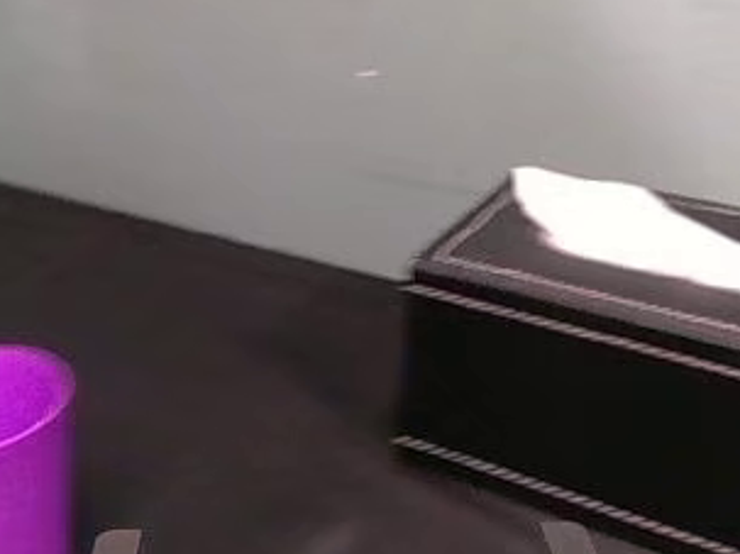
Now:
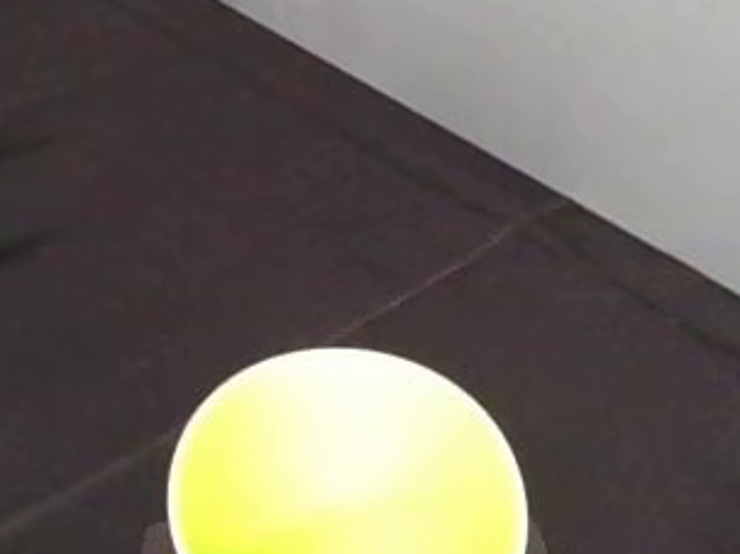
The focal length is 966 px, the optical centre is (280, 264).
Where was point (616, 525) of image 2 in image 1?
[175, 375]
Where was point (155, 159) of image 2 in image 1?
out of view
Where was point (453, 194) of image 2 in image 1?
[46, 225]
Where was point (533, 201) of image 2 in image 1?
[109, 220]
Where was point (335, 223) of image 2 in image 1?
out of view
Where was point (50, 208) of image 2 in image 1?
out of view
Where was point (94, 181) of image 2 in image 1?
out of view
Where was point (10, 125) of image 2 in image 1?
out of view
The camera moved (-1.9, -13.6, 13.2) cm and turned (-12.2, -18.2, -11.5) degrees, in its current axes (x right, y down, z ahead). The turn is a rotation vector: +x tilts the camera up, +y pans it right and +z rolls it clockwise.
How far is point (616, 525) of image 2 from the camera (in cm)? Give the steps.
Same point in image 1: (175, 375)
Lens distortion: small
Corrected for the turn = (175, 375) rotated by (12.2, 18.2, 11.5) degrees = (485, 176)
Parallax in y = 176 − 525 = -349 px
Pixels from centre = 176 − 264 = -88 px
Depth = (focal length × move down − pixels from centre × move ahead) / parallax = (966 × (-13.6) − (-88) × 13.2) / (-349) = (-13137.6 − (-1161.6)) / (-349) = -11976 / (-349) = 34.3 cm
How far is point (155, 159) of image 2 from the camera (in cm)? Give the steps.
Same point in image 1: out of view, so can't triangulate
Depth ≈ 53.2 cm
